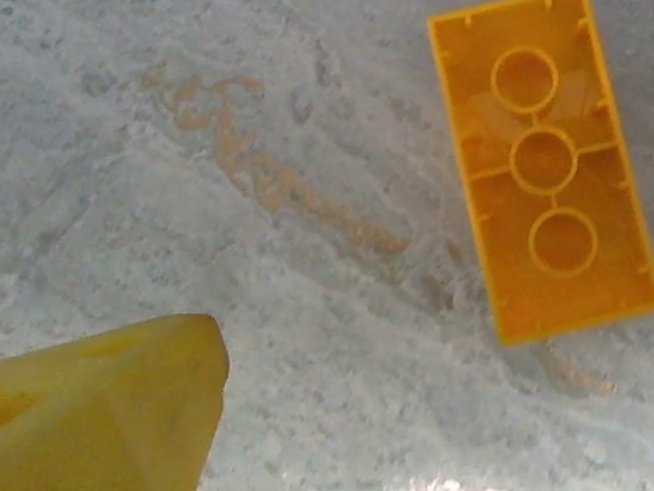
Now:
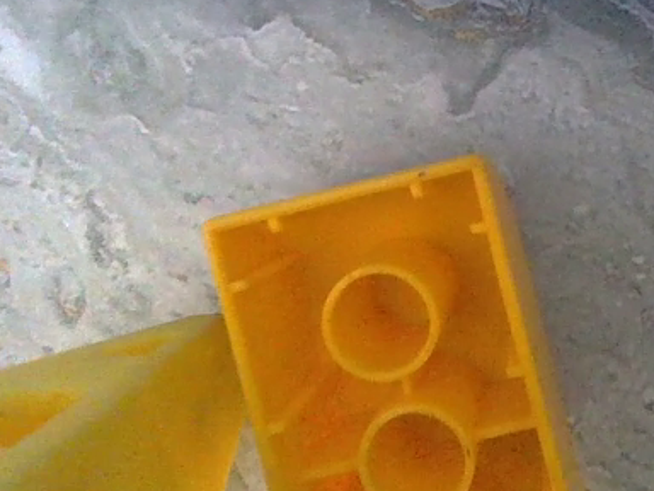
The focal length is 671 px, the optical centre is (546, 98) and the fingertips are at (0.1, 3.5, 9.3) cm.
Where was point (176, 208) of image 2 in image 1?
[373, 49]
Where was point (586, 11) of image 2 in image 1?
out of view
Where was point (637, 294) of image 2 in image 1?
out of view
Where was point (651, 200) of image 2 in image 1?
out of view
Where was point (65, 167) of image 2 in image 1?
[303, 23]
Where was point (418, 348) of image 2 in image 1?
[543, 98]
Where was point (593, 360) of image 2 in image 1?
[637, 148]
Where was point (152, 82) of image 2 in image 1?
out of view
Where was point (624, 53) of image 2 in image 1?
out of view
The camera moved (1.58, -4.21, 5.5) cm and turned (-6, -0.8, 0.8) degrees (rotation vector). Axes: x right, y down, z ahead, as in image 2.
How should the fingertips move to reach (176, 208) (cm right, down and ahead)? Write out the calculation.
Same point in image 1: (373, 49)
Lens distortion: small
With the camera's turn undone = (373, 49) rotated by (6, 0.8, -0.8) degrees = (380, -20)
Shift in y = -20 − 208 = -228 px
Pixels from centre = -20 − 98 = -118 px
Depth = (focal length × move down − pixels from centre × move ahead) ÷ shift = (671 × (-4.21) − (-118) × 5.5) ÷ (-228) = (-2824.91 − (-649)) ÷ (-228) = -2175.91 ÷ (-228) = 9.5 cm
Right of the camera = (x − centre x) × depth ÷ focal length = (176 − 546) × 9.5 ÷ 671 = -5.2 cm
Down from the camera = (y − centre y) × depth ÷ focal length = (208 − 98) × 9.5 ÷ 671 = 1.6 cm
From the fingertips = (right, down, depth) − fingertips = (-5.2, 1.6, 9.5) − (0.1, 3.5, 9.3) = (-5.3, -1.9, 0.2) cm
Would the fingertips close on that exact spot? no
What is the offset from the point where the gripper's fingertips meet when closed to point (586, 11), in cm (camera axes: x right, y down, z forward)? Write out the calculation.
Same point in image 1: out of view, so can't triangulate
Depth by eye ≈ 9.4 cm
Right of the camera = (x − centre x) × depth ÷ focal length = (586 − 546) × 9.4 ÷ 671 = 0.6 cm
Down from the camera = (y − centre y) × depth ÷ focal length = (11 − 98) × 9.4 ÷ 671 = -1.2 cm
From the fingertips = (right, down, depth) − fingertips = (0.6, -1.2, 9.4) − (0.1, 3.5, 9.3) = (0.5, -4.7, 0.1) cm
Would the fingertips close on that exact spot? no
